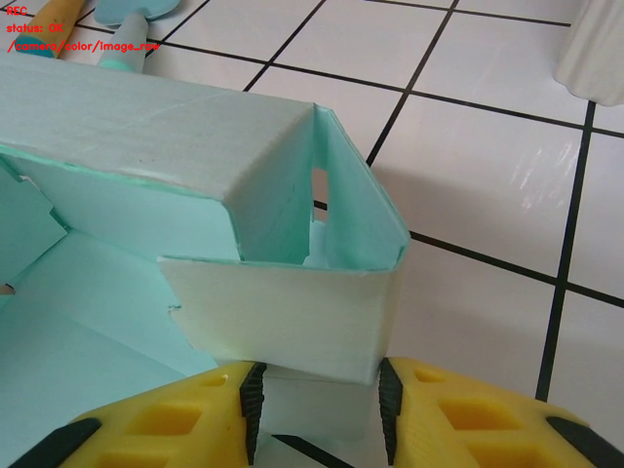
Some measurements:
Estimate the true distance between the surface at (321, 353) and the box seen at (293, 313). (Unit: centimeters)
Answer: roughly 1.5 centimetres
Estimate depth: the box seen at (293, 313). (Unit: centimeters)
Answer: roughly 7.4 centimetres
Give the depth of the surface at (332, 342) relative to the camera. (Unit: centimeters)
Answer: roughly 7.9 centimetres
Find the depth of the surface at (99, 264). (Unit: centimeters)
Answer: roughly 19.1 centimetres
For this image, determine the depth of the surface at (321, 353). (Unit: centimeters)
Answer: roughly 8.3 centimetres
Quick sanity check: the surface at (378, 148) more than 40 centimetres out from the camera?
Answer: no
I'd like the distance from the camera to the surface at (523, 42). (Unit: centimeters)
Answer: roughly 25.1 centimetres
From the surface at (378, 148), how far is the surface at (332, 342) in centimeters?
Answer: roughly 15.4 centimetres
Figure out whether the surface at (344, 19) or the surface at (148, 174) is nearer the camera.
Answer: the surface at (148, 174)
